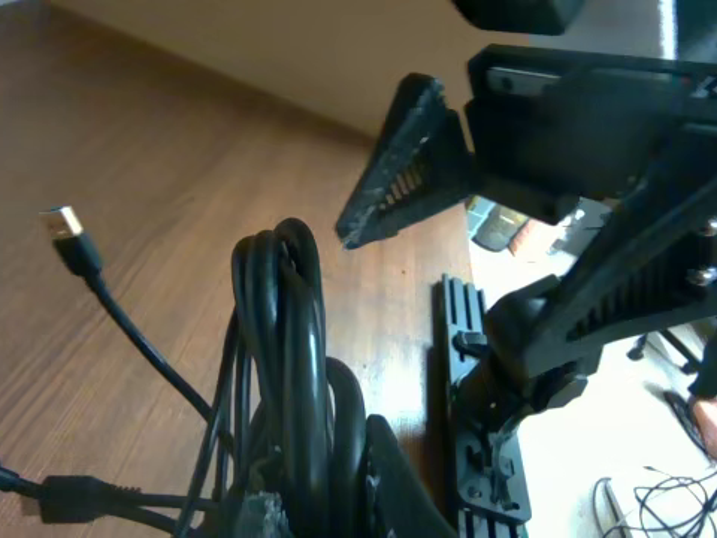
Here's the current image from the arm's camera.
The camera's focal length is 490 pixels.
Which is the more faraway one, point column 114, row 381 or point column 451, row 242?

Point column 451, row 242

how far point column 114, row 381 from point column 308, row 419

35.3cm

Please tell me the depth of point column 442, row 405 as seen from the camera.

49.4cm

What's the z-distance of point column 631, row 368 from the camera?

239.7cm

Find out if point column 681, row 338 is farther than 200cm from the camera
Yes or no?

Yes

How long would a straight line from point column 631, row 368 to point column 681, row 387 be?

29.8cm

Let me check the distance from point column 442, row 405 to point column 681, row 338.

275.8cm

